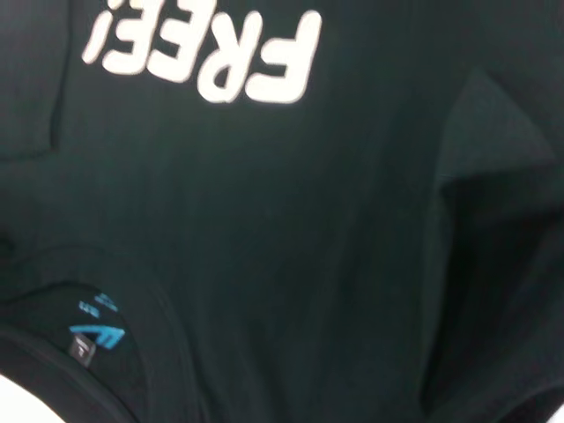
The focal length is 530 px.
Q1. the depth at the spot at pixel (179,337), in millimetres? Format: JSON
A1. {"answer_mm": 265}

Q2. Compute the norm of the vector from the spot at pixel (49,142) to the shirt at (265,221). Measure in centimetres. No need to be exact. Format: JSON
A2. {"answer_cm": 18}

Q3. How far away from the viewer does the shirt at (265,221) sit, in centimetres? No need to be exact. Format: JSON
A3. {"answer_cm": 26}

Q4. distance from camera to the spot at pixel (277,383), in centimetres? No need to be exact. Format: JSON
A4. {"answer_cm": 23}

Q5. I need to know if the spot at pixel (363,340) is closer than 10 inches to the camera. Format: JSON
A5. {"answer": true}

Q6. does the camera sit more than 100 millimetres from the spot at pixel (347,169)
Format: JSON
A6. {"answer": true}

